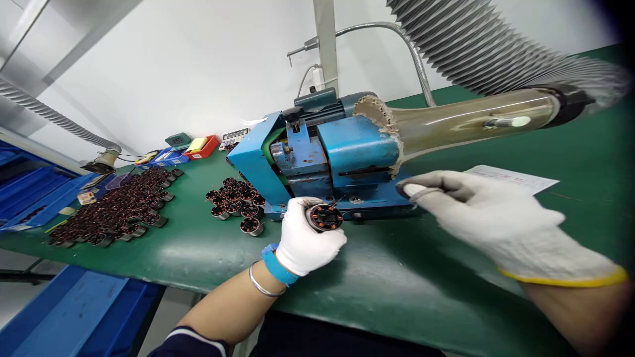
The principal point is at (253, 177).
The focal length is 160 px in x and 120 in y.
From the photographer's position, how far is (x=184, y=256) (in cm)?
38.3

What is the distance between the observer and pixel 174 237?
18.03 inches

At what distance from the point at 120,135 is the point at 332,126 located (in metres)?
1.364

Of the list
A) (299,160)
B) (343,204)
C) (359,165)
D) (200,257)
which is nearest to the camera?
(359,165)

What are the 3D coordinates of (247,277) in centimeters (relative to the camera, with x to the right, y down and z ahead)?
(-0.9, 19.3, 22.8)

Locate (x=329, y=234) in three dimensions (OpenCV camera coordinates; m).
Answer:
(0.090, 0.090, 0.187)

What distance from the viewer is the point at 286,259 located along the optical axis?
0.677 ft

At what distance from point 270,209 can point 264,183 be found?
0.337 feet

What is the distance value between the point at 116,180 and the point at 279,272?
110.9 cm

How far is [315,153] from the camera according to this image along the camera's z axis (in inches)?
9.33

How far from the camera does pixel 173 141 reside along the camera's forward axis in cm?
93.3

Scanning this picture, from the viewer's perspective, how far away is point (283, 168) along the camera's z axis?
0.771 ft

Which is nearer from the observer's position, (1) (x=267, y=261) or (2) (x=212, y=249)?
(1) (x=267, y=261)

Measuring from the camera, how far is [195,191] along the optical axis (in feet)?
2.085

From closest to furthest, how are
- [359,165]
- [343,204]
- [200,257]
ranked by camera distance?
[359,165] → [343,204] → [200,257]

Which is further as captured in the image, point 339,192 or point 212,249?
point 212,249

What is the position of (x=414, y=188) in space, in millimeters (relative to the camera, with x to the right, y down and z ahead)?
(180, 16, 175)

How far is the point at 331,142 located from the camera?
220mm

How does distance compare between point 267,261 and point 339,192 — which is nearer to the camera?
point 267,261

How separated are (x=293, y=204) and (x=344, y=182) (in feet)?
0.314

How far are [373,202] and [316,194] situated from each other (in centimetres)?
9.4

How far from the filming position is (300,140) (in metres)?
0.277

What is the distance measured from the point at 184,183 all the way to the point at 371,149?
0.731m
